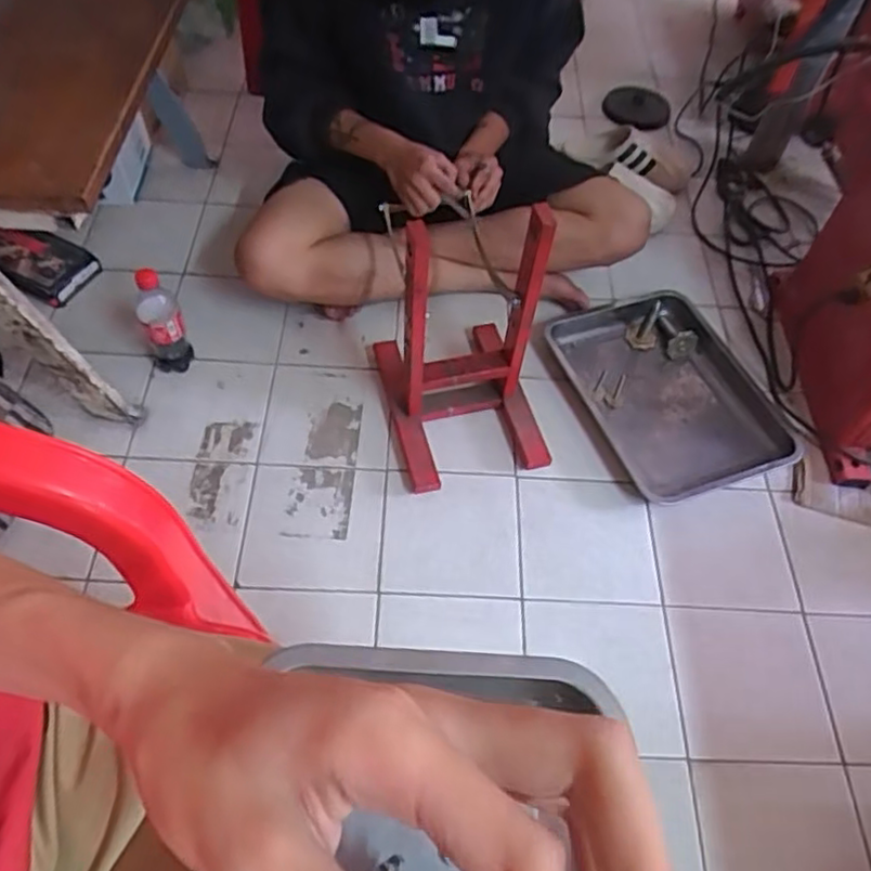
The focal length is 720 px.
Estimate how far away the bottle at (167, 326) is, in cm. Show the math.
Edge pixels: (141, 268), (181, 372)
Physical span ≈ 17.8 cm
Apparent span = √((181 − 141)² + (372 − 268)²) = 111 px
Depth = focal length × physical span ÷ apparent span = 720 × 17.8 ÷ 111 = 115.5 cm
